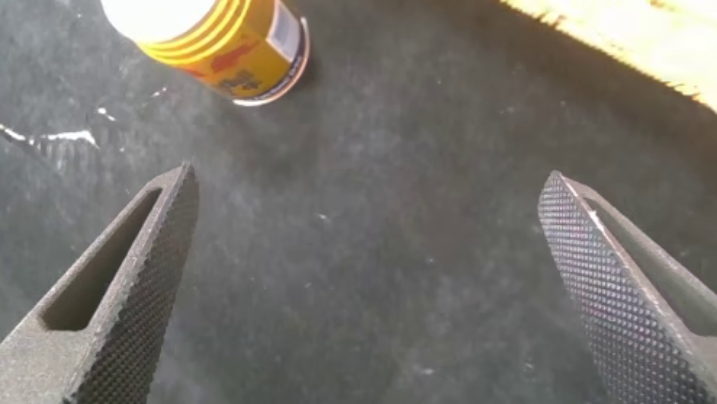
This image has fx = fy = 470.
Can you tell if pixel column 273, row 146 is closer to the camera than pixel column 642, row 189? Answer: no
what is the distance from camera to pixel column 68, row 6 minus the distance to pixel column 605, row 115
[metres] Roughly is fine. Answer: Compared with pixel column 605, row 115, pixel column 68, row 6 is farther from the lens by 0.08 metres.
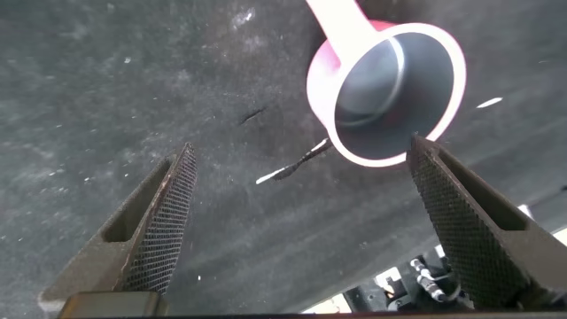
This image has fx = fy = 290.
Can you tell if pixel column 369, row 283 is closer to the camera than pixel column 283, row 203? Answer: no
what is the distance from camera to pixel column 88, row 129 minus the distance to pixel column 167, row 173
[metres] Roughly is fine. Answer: Compared with pixel column 167, row 173, pixel column 88, row 129 is farther from the lens by 0.09 metres.
